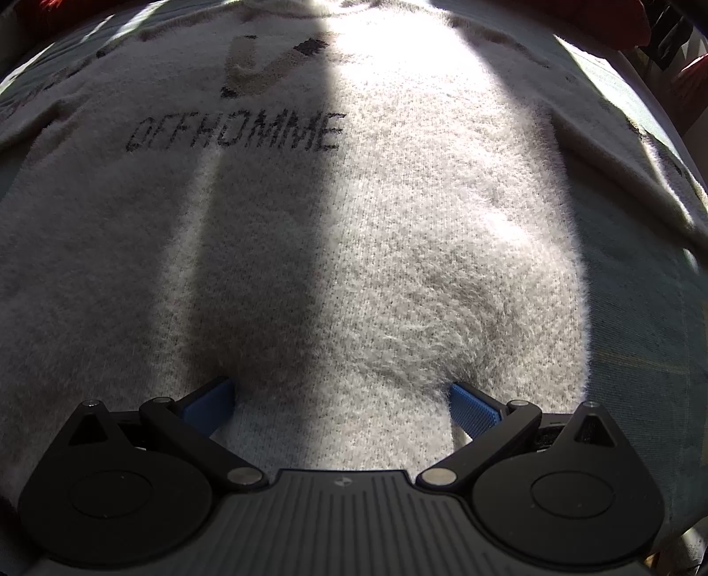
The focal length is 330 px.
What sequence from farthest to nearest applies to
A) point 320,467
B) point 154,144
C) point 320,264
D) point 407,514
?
point 154,144 > point 320,264 > point 320,467 > point 407,514

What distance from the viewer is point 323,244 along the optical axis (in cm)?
15.4

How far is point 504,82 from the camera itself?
19.4 cm

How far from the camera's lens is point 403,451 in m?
0.13

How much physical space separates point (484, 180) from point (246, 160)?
0.14 metres

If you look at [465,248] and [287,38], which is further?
[287,38]

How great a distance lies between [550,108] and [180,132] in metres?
0.26

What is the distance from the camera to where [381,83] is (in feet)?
0.64

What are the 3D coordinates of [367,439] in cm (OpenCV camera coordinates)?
(1.0, 5.6, 12.9)

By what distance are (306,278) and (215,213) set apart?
2.44 inches

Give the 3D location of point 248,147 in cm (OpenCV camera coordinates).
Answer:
(-5.5, -9.2, 17.2)

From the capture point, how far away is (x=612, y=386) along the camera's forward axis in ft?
0.47

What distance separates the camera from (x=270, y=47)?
0.21 m

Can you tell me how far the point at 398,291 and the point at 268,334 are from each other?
6.0 centimetres

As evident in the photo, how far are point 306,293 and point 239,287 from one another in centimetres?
3.1

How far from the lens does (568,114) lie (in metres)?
0.20

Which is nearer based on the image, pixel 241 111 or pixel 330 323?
pixel 330 323

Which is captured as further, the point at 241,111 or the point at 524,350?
the point at 241,111

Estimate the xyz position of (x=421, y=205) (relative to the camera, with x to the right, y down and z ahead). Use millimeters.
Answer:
(41, -51, 161)

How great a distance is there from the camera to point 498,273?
5.89 inches

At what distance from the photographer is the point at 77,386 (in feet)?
0.41

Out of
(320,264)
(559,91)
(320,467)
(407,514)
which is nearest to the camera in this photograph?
(407,514)

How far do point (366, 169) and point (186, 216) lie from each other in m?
0.10
